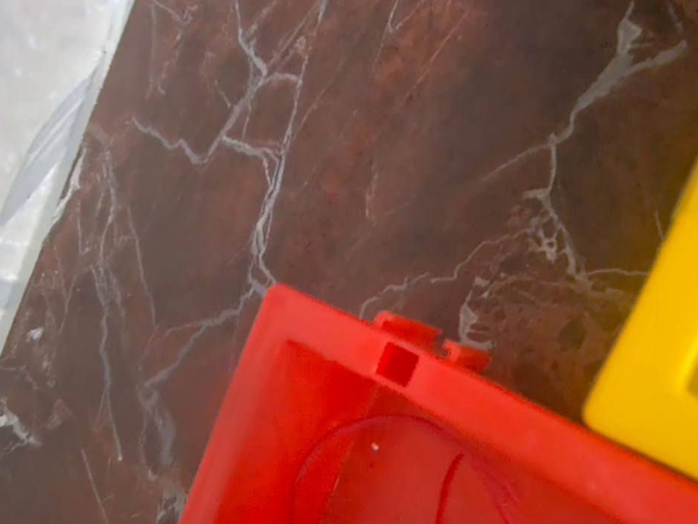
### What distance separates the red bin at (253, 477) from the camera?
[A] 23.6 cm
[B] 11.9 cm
B

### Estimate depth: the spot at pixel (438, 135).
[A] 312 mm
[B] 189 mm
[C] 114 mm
B

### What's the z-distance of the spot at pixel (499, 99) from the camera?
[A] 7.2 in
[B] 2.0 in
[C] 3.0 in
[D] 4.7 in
A

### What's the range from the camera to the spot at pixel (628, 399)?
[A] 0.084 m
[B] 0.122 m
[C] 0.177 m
A

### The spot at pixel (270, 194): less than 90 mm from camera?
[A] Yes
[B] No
B

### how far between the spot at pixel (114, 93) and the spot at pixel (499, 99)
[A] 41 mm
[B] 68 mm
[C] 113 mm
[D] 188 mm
D

